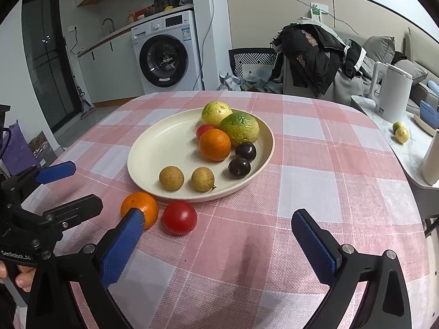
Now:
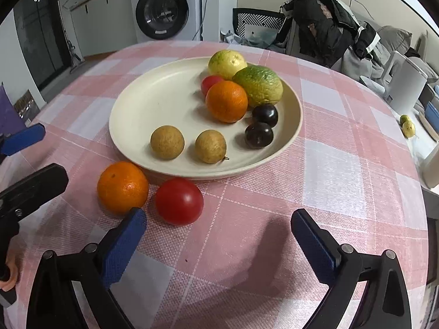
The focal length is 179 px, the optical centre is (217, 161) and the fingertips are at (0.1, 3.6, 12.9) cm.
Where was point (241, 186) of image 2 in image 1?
[227, 206]
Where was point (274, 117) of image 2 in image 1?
[252, 152]
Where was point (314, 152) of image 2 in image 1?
[290, 175]
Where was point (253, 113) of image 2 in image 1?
[236, 151]
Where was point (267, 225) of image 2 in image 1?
[248, 233]
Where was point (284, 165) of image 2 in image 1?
[262, 189]
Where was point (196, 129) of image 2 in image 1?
[193, 167]
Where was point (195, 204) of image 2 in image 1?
[190, 218]
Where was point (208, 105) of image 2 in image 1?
[201, 149]
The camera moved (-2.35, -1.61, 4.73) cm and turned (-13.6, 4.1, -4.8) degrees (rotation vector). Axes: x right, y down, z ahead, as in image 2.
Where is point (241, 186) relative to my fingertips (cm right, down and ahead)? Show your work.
Same point in image 1: (227, 206)
Lens distortion: small
Without the rotation = (227, 206) rotated by (13.6, -4.1, 4.8) degrees = (212, 163)
Disparity in x = 212 − 241 = -29 px
Pixels from centre = 212 − 217 = -5 px
Depth = (focal length × move right − pixels from centre × move ahead) / disparity = (179 × (-2.35) − (-5) × 4.73) / (-29) = (-420.65 − (-23.65)) / (-29) = -397 / (-29) = 13.7 cm
Right of the camera = (x − centre x) × depth / focal length = (241 − 217) × 13.7 / 179 = 1.8 cm
Down from the camera = (y − centre y) × depth / focal length = (186 − 161) × 13.7 / 179 = 1.9 cm
Offset = (right, down, depth) − fingertips = (1.8, 1.9, 13.7) − (0.1, 3.6, 12.9) = (1.7, -1.7, 0.8) cm
If I closed now, would that point be between the fingertips? maybe
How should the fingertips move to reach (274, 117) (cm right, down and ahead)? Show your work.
Same point in image 1: (252, 152)
Lens distortion: small
Without the rotation = (252, 152) rotated by (13.6, -4.1, 4.8) degrees = (242, 111)
Disparity in x = 242 − 274 = -32 px
Pixels from centre = 242 − 217 = 25 px
Depth = (focal length × move right − pixels from centre × move ahead) / disparity = (179 × (-2.35) − 25 × 4.73) / (-32) = (-420.65 − 118.25) / (-32) = -538.9 / (-32) = 16.8 cm
Right of the camera ≈ 5.6 cm
Down from the camera ≈ -4.3 cm
Offset = (right, down, depth) − fingertips = (5.6, -4.3, 16.8) − (0.1, 3.6, 12.9) = (5.5, -7.9, 3.9) cm
If I closed now, would that point be between the fingertips? no
